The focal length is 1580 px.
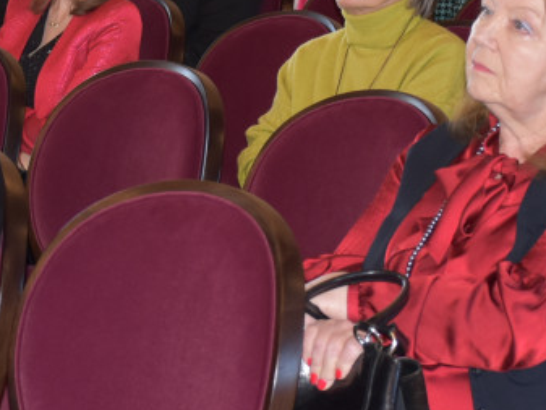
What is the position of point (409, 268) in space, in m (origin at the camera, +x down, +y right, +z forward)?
(0.09, 0.18, 2.18)

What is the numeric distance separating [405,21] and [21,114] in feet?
2.73

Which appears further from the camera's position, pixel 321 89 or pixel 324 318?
pixel 321 89

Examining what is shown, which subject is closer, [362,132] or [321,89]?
[362,132]

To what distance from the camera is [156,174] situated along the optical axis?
2891 millimetres

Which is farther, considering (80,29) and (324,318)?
(80,29)

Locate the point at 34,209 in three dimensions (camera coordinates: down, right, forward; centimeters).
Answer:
(1, -45, 299)

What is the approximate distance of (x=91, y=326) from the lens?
6.40 ft

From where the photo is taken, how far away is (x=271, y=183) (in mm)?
2622

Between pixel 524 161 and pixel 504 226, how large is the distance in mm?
123

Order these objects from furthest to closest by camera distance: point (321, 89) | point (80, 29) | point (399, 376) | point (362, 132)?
point (80, 29), point (321, 89), point (362, 132), point (399, 376)

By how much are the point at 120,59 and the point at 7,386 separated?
1652 millimetres

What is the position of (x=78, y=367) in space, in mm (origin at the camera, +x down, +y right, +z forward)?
(200, -240, 1954)

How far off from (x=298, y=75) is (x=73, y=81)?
70cm

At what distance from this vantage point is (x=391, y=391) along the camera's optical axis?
193cm

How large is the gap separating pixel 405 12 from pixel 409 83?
0.19m

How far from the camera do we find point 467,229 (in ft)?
7.00

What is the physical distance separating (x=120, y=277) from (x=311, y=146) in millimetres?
731

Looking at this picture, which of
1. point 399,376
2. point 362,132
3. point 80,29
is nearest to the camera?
point 399,376

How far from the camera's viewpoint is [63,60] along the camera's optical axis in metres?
3.79

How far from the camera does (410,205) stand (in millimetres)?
2291

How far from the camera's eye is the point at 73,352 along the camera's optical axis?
1.96 metres

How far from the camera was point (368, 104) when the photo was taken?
258 centimetres
